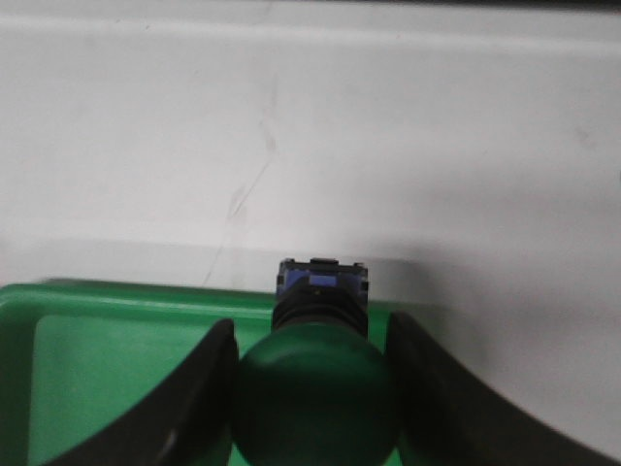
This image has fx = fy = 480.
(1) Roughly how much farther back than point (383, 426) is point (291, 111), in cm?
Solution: 18.1 cm
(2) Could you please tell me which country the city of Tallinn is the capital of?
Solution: Tallinn is the capital of Estonia.
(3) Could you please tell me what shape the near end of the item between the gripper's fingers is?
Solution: The near end of the item is round.
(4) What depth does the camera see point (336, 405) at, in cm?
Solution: 9.6 cm
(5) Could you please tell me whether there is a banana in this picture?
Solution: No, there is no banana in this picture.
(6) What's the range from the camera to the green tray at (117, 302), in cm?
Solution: 25.3 cm
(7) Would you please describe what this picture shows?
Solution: Dark gripper fingers are around an item with a round green end and a dark blue and black back, above a green tray on a pale surface.
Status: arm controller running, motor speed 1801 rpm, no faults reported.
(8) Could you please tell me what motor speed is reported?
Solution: The reported motor speed is 1801 rpm.
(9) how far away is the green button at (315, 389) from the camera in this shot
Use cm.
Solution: 9.6 cm
